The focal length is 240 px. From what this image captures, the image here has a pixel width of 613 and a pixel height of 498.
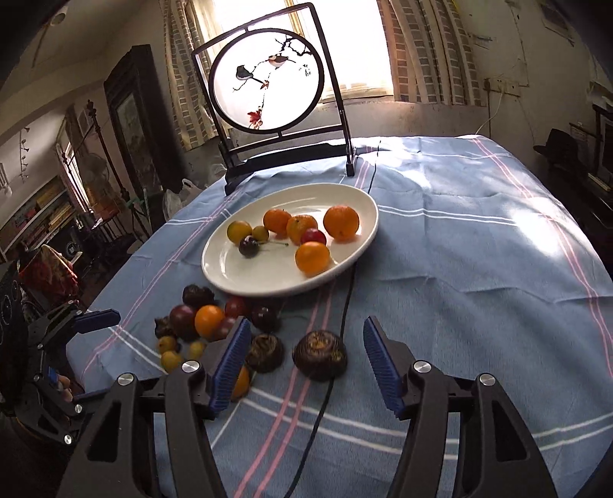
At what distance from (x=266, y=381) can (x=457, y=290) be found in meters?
0.198

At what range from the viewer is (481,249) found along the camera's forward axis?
23.1 cm

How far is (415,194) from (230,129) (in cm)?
136.0

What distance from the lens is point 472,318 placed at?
17.0 centimetres

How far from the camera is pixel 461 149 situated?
0.499 metres

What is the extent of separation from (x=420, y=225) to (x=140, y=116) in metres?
1.852

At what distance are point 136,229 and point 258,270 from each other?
2.472m

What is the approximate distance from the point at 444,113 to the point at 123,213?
9.819ft

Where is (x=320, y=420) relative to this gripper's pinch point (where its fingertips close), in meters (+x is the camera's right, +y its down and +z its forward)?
(0.008, 0.084, 0.019)

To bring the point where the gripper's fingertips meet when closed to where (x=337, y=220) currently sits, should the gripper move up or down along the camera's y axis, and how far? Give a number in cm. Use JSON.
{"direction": "up", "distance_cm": 8.6}

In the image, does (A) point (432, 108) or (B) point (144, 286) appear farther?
(A) point (432, 108)

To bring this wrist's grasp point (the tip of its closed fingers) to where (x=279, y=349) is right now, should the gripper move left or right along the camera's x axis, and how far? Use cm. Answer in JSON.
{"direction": "left", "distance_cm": 2.6}

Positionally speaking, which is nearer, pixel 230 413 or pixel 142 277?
pixel 230 413

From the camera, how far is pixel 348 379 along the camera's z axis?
17.1cm

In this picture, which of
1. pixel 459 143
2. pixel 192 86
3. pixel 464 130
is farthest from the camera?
pixel 192 86

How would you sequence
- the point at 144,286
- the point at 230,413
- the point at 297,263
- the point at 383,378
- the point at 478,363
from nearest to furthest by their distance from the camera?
the point at 383,378 < the point at 478,363 < the point at 230,413 < the point at 297,263 < the point at 144,286

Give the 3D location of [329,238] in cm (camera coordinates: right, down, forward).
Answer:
(2.9, -3.1, 31.5)

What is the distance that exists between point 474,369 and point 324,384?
125 millimetres

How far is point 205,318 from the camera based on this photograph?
22.5 centimetres

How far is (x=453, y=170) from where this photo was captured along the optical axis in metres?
0.408

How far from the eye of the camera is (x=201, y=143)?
3.703ft

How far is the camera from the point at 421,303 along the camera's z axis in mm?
204

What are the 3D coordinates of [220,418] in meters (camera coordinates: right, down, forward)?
(-0.075, 0.135, 0.159)

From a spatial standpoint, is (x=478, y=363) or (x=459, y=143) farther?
(x=459, y=143)

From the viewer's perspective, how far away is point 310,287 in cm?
24.1

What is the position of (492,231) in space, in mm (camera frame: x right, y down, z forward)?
(252, -40, 248)

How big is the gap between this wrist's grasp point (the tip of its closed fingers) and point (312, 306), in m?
0.117
